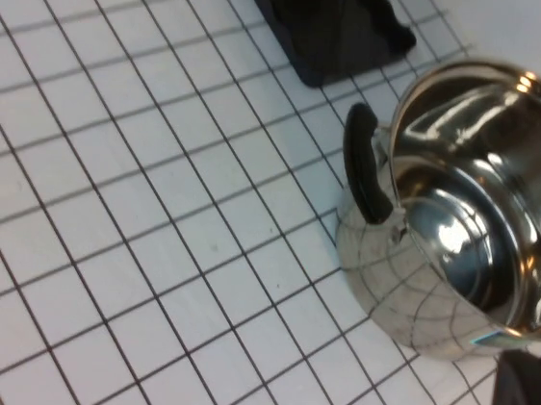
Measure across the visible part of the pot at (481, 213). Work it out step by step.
Actual span ≈ 21.9 cm
Edges: (475, 60), (475, 350)
Apparent span = 350 − 60 = 290 px
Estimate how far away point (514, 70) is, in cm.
45.4
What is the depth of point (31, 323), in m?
0.395
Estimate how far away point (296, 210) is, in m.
0.498
